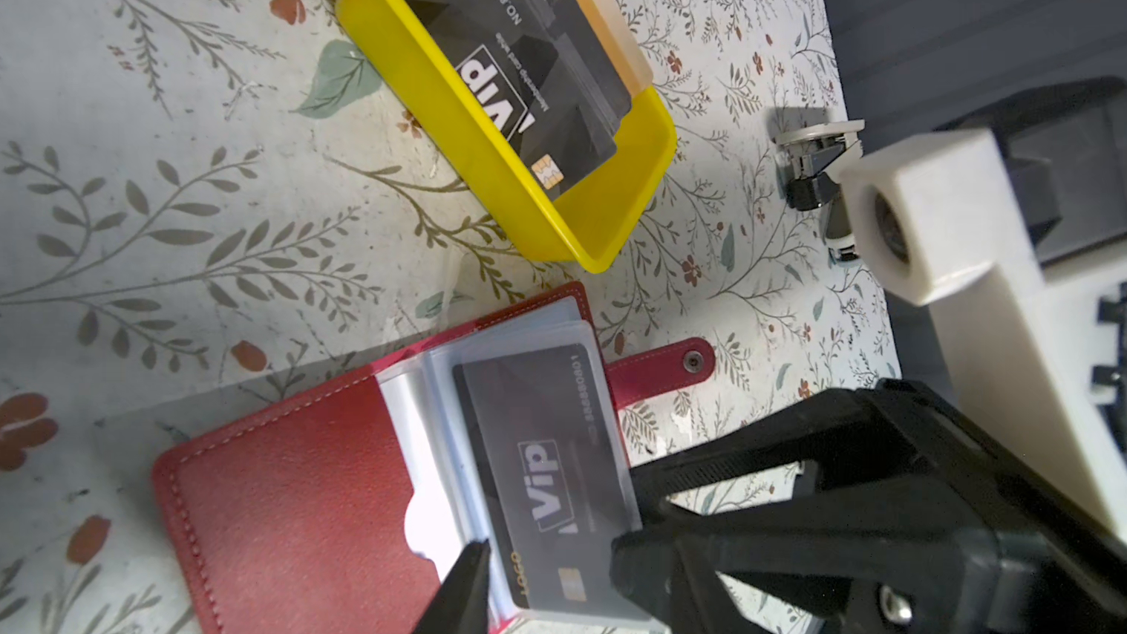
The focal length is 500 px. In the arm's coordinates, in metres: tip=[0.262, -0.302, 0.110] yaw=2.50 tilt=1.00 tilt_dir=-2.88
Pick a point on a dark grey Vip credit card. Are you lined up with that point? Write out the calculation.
Dark grey Vip credit card: at (540, 441)
Where the gripper would land if lowered vertically: (385, 509)
Offset right in the picture ≈ 0.023 m
Offset up in the picture ≈ 0.020 m
Picture right, in the arm's axes = (cos(yaw), sin(yaw)) = (cos(2.50), sin(2.50)) = (-0.801, 0.598)
Picture up, in the arm's axes = (-sin(yaw), cos(yaw)) = (-0.598, -0.801)
Move = offset right · picture right + offset up · picture up = 0.023 · (-0.801, 0.598) + 0.020 · (-0.598, -0.801) = (-0.030, -0.002) m
New position = tip + move = (0.262, -0.302) + (-0.030, -0.002) = (0.232, -0.304) m
Distance to move = √((-0.030)² + (-0.002)²) = 0.030 m
Lined up (within 0.02 m)? 0.030 ≥ 0.02, so no
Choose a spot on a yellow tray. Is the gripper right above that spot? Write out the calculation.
Yellow tray: at (540, 218)
Where the gripper would land if lowered vertically: (385, 509)
Offset right in the picture ≈ 0.033 m
Offset up in the picture ≈ 0.090 m
Picture right, in the arm's axes = (cos(yaw), sin(yaw)) = (cos(2.50), sin(2.50)) = (-0.801, 0.598)
Picture up, in the arm's axes = (-sin(yaw), cos(yaw)) = (-0.598, -0.801)
Move = offset right · picture right + offset up · picture up = 0.033 · (-0.801, 0.598) + 0.090 · (-0.598, -0.801) = (-0.080, -0.052) m
New position = tip + move = (0.262, -0.302) + (-0.080, -0.052) = (0.182, -0.354) m
Distance to move = √((-0.080)² + (-0.052)²) = 0.095 m
Lined up (within 0.02 m)? 0.095 ≥ 0.02, so no
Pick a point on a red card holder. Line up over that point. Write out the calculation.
Red card holder: at (283, 497)
Where the gripper would land if lowered vertically: (385, 509)
Offset right in the picture ≈ -0.028 m
Offset up in the picture ≈ 0.006 m
Picture right, in the arm's axes = (cos(yaw), sin(yaw)) = (cos(2.50), sin(2.50)) = (-0.801, 0.598)
Picture up, in the arm's axes = (-sin(yaw), cos(yaw)) = (-0.598, -0.801)
Move = offset right · picture right + offset up · picture up = -0.028 · (-0.801, 0.598) + 0.006 · (-0.598, -0.801) = (0.019, -0.022) m
New position = tip + move = (0.262, -0.302) + (0.019, -0.022) = (0.281, -0.324) m
Distance to move = √(0.019² + (-0.022)²) = 0.029 m
Already lined up (within 0.02 m)? 0.029 ≥ 0.02, so no
